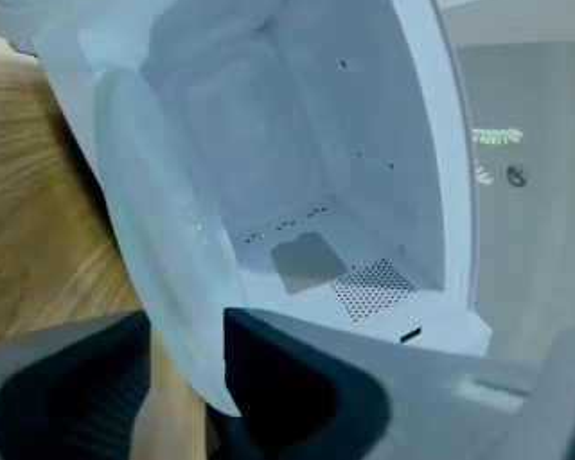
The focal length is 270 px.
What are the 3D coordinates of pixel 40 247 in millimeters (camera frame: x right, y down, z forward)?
(-109, 13, 90)

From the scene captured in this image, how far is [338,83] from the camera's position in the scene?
0.267 m

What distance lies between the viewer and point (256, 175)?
16.20 inches

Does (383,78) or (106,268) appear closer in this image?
(106,268)

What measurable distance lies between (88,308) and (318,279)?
234 mm

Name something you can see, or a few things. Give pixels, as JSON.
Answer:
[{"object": "clear glass turntable plate", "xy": [157, 248]}]

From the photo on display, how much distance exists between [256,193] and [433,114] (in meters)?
0.295

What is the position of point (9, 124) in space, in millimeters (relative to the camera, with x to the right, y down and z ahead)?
(-134, -49, 80)

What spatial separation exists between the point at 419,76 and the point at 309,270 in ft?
0.739

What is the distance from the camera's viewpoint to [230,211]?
16.77 inches

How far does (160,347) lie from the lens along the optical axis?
17.5 centimetres

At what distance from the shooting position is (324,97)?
1.040 feet

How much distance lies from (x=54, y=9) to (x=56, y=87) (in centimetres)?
4.3

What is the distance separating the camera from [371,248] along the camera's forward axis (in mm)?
322

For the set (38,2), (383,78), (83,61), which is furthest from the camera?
(383,78)

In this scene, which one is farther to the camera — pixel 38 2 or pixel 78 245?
pixel 78 245

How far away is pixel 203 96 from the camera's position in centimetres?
34.3

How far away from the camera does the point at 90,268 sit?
0.125 metres
